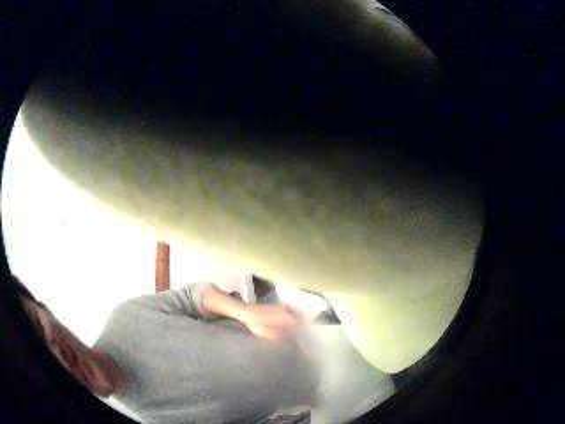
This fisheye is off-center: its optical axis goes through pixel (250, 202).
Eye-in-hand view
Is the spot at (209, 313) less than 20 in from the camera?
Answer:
Yes.
